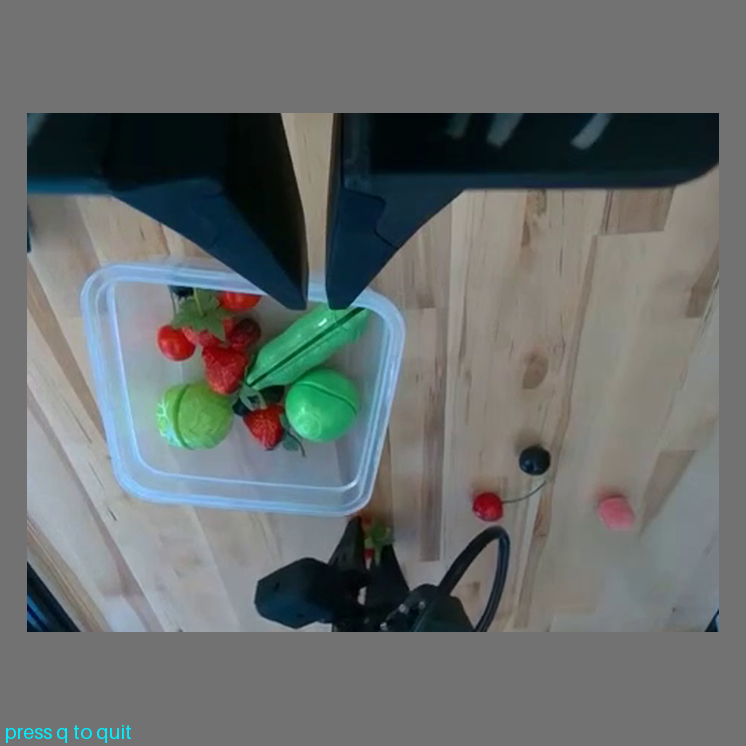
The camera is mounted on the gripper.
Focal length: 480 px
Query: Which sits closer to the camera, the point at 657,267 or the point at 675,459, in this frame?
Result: The point at 657,267 is in front.
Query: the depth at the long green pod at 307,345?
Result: The long green pod at 307,345 sits about 33.6 cm away.
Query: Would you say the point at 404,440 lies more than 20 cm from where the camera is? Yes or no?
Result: Yes
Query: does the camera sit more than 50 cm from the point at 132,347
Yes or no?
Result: No
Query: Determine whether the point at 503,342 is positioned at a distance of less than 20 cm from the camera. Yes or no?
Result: No
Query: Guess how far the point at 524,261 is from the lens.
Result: Looks like 33.8 cm.
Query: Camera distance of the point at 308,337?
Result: Close to 33.3 cm.
